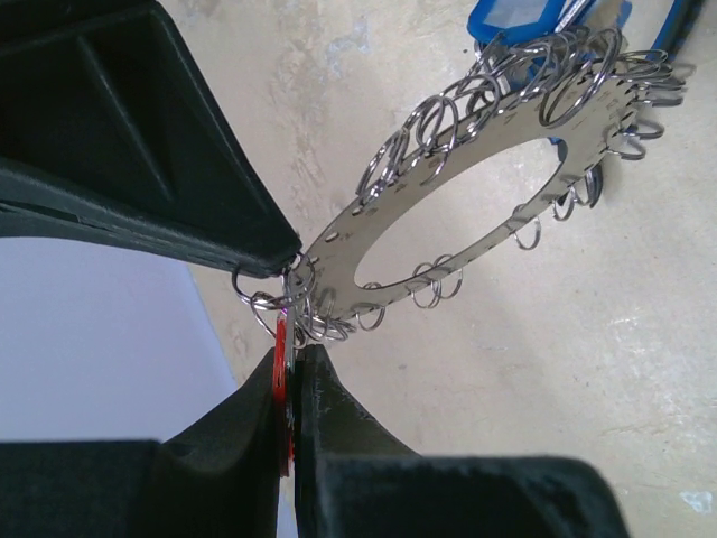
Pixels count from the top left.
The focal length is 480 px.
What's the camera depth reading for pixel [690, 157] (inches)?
11.0 inches.
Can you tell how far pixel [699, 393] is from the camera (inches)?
12.0 inches.
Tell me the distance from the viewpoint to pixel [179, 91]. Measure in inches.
5.2 inches.
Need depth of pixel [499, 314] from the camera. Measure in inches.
15.1 inches.
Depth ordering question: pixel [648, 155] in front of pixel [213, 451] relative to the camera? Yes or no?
No.
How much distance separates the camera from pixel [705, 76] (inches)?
10.6 inches.
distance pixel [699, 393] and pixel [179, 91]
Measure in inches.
13.2 inches.
